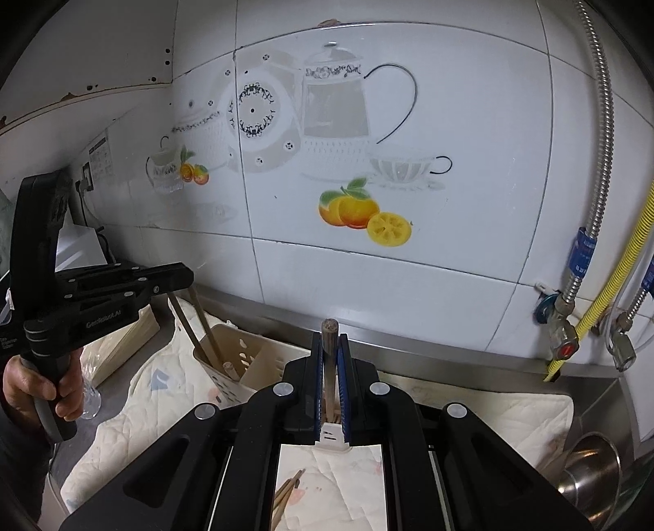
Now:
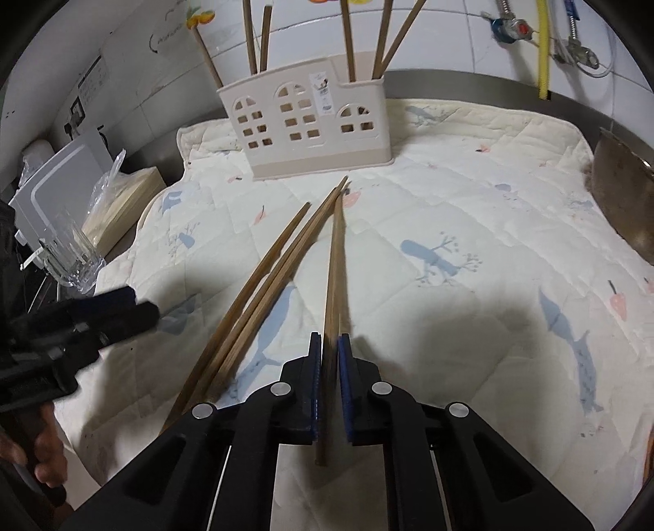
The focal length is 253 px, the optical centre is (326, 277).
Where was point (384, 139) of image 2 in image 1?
[344, 444]
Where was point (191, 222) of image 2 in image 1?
hidden
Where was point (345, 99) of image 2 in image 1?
hidden
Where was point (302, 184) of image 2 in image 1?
hidden
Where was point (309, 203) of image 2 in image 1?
hidden
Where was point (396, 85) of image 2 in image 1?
[389, 360]
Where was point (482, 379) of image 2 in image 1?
out of view
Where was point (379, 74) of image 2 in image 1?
hidden
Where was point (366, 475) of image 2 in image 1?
out of view
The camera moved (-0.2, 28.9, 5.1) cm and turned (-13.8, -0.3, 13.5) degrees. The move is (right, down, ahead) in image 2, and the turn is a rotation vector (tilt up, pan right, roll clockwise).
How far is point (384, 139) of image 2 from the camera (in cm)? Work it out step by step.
In image 1: (344, 444)
Lens distortion: too large to triangulate
Depth: about 25.5 cm
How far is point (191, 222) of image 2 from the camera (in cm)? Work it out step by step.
In image 1: hidden, so can't triangulate
Depth: about 28.8 cm
